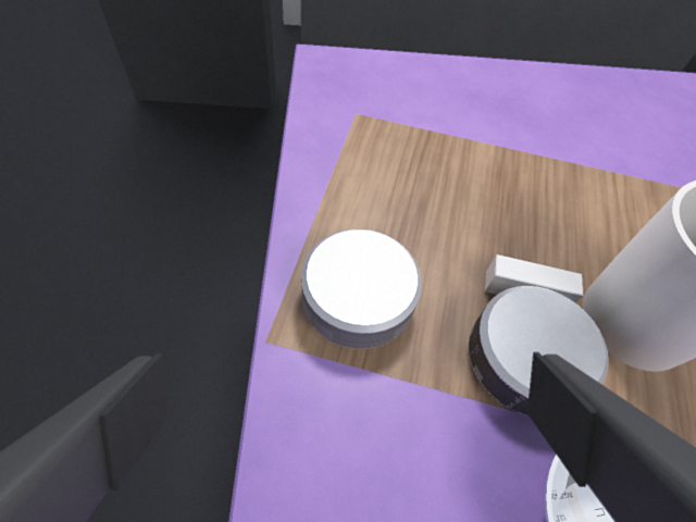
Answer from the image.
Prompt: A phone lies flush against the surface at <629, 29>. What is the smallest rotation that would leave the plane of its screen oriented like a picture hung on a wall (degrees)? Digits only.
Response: 0

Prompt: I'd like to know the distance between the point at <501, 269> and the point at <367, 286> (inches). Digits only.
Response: 4

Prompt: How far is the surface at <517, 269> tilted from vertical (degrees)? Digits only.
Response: 90

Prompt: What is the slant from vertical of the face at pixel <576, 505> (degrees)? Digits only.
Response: 90

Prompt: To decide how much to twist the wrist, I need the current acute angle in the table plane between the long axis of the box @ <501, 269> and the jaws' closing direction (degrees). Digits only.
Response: 14

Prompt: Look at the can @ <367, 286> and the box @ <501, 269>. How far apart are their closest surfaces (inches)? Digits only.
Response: 2

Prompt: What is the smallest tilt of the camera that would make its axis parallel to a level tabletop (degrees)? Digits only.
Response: 56

